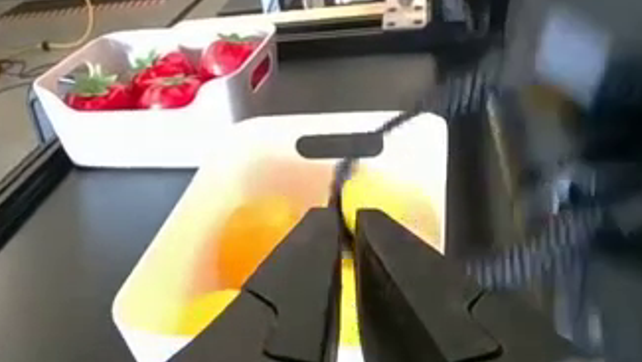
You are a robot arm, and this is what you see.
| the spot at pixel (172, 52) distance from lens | 24 in |
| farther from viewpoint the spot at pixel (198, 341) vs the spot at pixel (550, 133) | the spot at pixel (550, 133) |
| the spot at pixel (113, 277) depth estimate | 17 in |
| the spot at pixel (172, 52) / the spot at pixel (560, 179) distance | 19 in |
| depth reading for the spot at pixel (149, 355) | 10 in |
